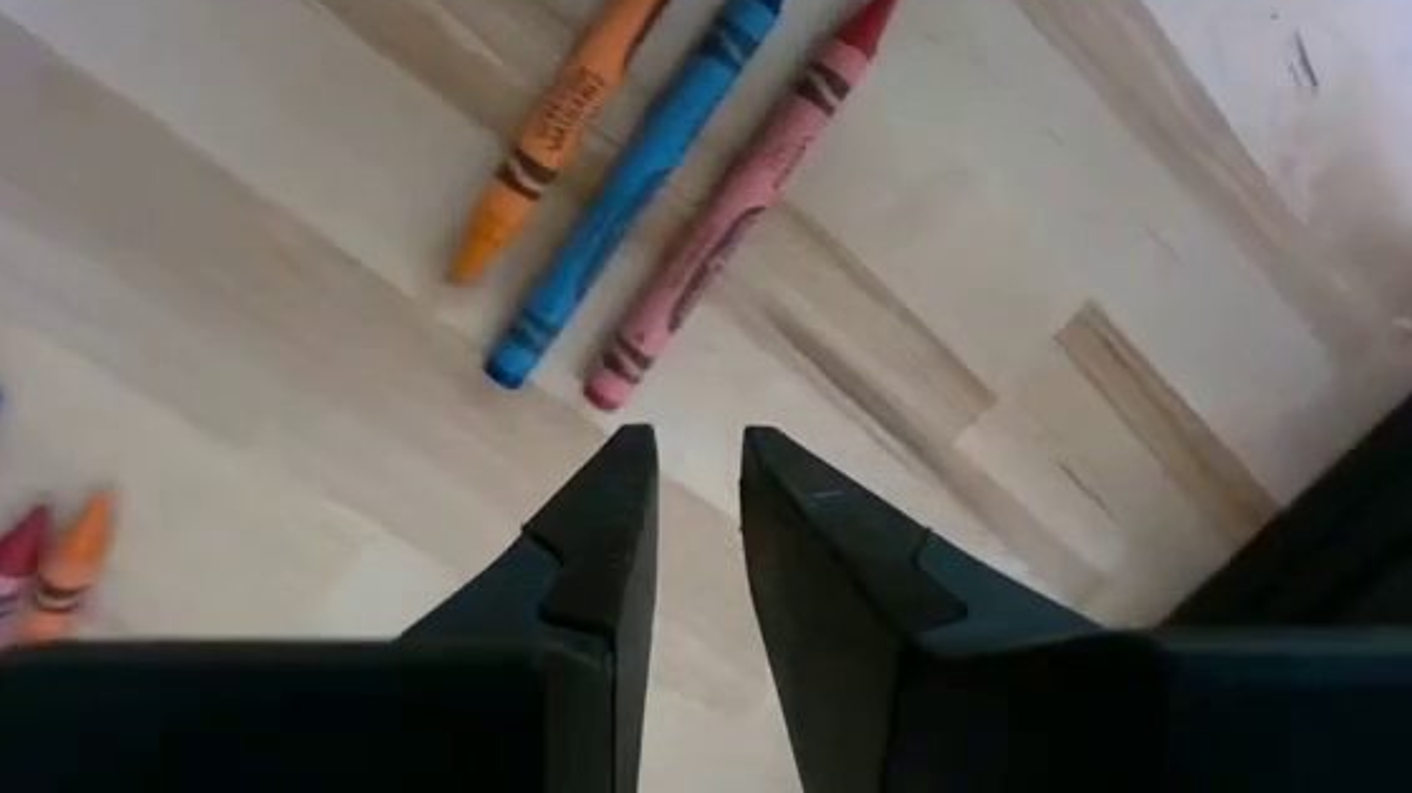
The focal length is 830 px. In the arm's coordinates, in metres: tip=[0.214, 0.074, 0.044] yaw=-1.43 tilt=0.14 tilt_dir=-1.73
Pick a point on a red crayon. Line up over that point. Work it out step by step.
Red crayon: at (748, 195)
Where the gripper would land: (657, 319)
Error right in the image: about 0.017 m
Error up in the image: about 0.024 m
Image right, in the arm's axes = (cos(yaw), sin(yaw)) = (cos(-1.43), sin(-1.43)) = (0.140, -0.990)
Image up, in the arm's axes = (-sin(yaw), cos(yaw)) = (0.990, 0.140)
Move = error right * image right + error up * image up = 0.017 * (0.140, -0.990) + 0.024 * (0.990, 0.140) = (0.026, -0.013) m
Goal = tip + move = (0.214, 0.074) + (0.026, -0.013) = (0.240, 0.061) m
Length of the move = sqrt(0.026^2 + (-0.013)^2) = 0.029 m
Lined up before moving (within 0.02 m)? 0.029 >= 0.02, so no
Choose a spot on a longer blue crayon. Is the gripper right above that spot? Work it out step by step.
Longer blue crayon: at (675, 122)
Where the gripper would land: (657, 319)
Error right in the image: about 0.003 m
Error up in the image: about 0.037 m
Image right, in the arm's axes = (cos(yaw), sin(yaw)) = (cos(-1.43), sin(-1.43)) = (0.140, -0.990)
Image up, in the arm's axes = (-sin(yaw), cos(yaw)) = (0.990, 0.140)
Move = error right * image right + error up * image up = 0.003 * (0.140, -0.990) + 0.037 * (0.990, 0.140) = (0.037, 0.002) m
Goal = tip + move = (0.214, 0.074) + (0.037, 0.002) = (0.251, 0.076) m
Length of the move = sqrt(0.037^2 + 0.002^2) = 0.037 m
Lined up (within 0.02 m)? 0.037 >= 0.02, so no
